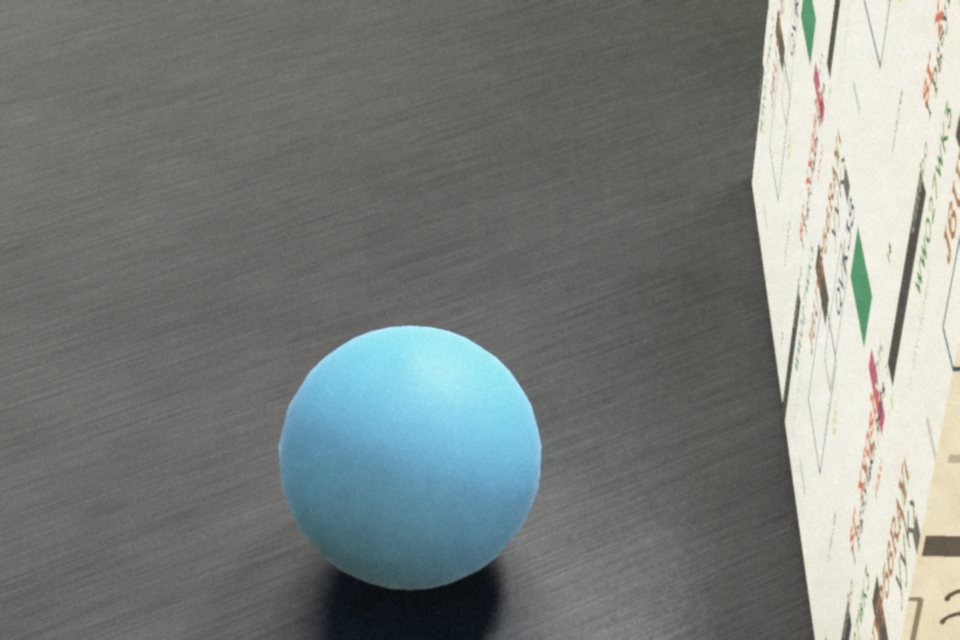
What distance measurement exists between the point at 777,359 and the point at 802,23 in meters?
0.10

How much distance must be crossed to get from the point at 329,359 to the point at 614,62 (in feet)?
0.86

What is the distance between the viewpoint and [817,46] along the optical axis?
1.780 feet

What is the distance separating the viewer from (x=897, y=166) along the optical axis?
42.6 centimetres

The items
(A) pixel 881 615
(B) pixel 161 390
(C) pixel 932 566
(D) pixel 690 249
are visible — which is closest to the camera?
(C) pixel 932 566

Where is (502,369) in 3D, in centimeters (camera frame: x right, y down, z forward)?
(0.6, 1.2, 52.2)

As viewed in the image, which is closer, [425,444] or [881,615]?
[881,615]

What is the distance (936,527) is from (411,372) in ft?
0.50

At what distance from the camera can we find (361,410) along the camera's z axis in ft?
1.64

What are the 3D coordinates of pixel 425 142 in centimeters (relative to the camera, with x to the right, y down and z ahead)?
(-1.8, -6.0, 70.2)

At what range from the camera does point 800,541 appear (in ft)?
1.82

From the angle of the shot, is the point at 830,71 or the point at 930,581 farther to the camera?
the point at 830,71

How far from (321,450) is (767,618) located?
4.88 inches

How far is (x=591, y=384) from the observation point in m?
0.60

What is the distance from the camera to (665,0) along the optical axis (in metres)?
0.78

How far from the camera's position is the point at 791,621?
0.53 meters

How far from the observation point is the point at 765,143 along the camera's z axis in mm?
650

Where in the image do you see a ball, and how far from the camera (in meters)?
[410, 457], 0.496 meters
